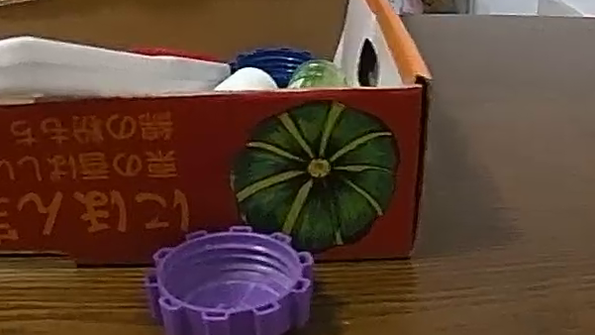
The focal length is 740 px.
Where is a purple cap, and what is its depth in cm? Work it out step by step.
Location: (238, 271)
Edges: (149, 302), (312, 280)
Apparent size = √((312 − 149)² + (302 − 280)²) = 164 px
Real size ≈ 5.2 cm
Depth = focal length × real size ÷ apparent size = 740 × 5.2 ÷ 164 = 23.5 cm
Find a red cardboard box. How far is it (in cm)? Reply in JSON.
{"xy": [94, 180], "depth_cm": 25.9}
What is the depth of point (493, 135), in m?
0.385
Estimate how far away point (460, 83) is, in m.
0.462
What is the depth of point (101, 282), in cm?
27.0
